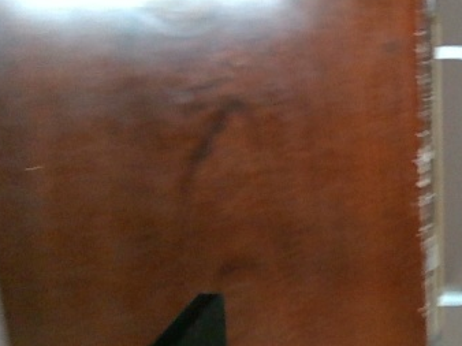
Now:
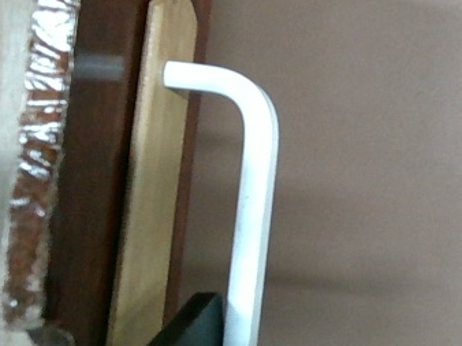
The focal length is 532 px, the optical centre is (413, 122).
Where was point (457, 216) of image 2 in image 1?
out of view
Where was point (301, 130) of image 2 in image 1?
out of view
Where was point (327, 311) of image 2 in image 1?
out of view
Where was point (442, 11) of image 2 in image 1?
out of view
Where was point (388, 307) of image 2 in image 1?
out of view
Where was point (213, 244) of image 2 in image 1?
out of view
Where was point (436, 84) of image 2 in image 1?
out of view
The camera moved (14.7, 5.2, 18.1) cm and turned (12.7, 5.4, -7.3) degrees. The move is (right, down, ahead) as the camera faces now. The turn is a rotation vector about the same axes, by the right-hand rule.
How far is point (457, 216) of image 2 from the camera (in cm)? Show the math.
Match in image 1: out of view, so can't triangulate
Depth ~ 29.4 cm
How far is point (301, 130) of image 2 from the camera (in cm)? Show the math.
Match in image 1: out of view, so can't triangulate
Depth ~ 29.6 cm
